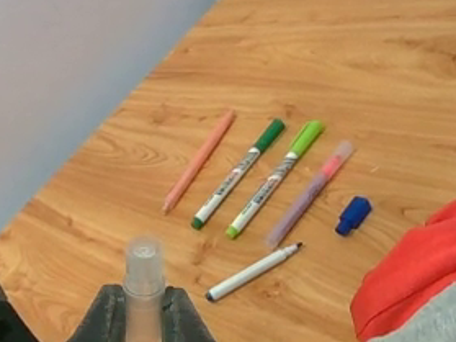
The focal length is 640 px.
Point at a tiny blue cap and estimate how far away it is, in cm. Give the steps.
Pixel: (352, 215)
Opposite edges: (338, 234), (366, 198)
Size in the image = sqrt((366 - 338)**2 + (234 - 198)**2) = 46 px
Physical size ~ 3.6 cm
Depth = focal length * physical size / size in the image = 640 * 3.6 / 46 = 50.1 cm
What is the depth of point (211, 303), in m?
0.517
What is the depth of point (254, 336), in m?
0.471
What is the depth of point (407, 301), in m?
0.394
